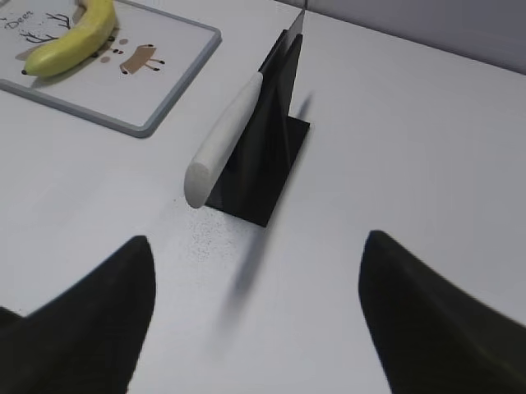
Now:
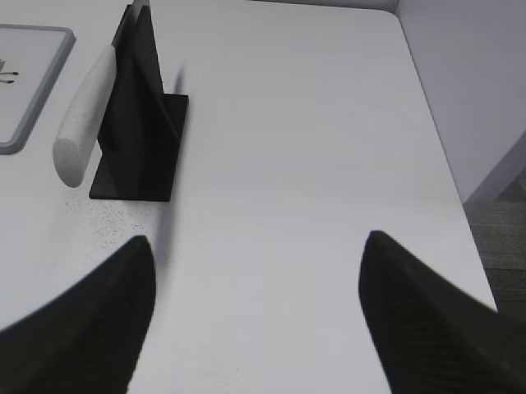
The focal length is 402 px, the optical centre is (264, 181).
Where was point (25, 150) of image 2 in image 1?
[152, 138]
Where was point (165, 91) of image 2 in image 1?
[289, 114]
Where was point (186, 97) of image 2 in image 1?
[308, 124]
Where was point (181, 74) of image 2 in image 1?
[309, 99]
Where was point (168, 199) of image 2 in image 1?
[265, 225]
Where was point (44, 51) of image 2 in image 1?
[192, 47]
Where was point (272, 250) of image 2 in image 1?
[353, 312]
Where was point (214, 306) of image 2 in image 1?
[281, 350]
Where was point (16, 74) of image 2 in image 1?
[163, 63]
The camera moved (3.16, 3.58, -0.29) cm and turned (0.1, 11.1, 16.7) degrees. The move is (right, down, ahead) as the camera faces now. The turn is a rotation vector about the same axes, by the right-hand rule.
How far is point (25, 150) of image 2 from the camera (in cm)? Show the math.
Match in image 1: (152, 138)
Lens distortion: small
Without the rotation = (152, 138) rotated by (-0.1, -11.1, -16.7) degrees = (55, 184)
Parallax in y = 184 - 150 = 34 px
Pixels from centre = 184 - 181 = 3 px
Depth = (focal length * move down - pixels from centre * move ahead) / parallax = (402 * 3.58 - 3 * (-0.29)) / 34 = (1439.16 - (-0.87)) / 34 = 1440.03 / 34 = 42.4 cm
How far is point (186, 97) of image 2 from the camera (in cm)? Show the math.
Match in image 1: (308, 124)
Lens distortion: small
Without the rotation = (308, 124) rotated by (-0.1, -11.1, -16.7) degrees = (213, 126)
Parallax in y = 126 - 97 = 29 px
Pixels from centre = 126 - 181 = -55 px
Depth = (focal length * move down - pixels from centre * move ahead) / parallax = (402 * 3.58 - (-55) * (-0.29)) / 29 = (1439.16 - 15.95) / 29 = 1423.21 / 29 = 49.1 cm
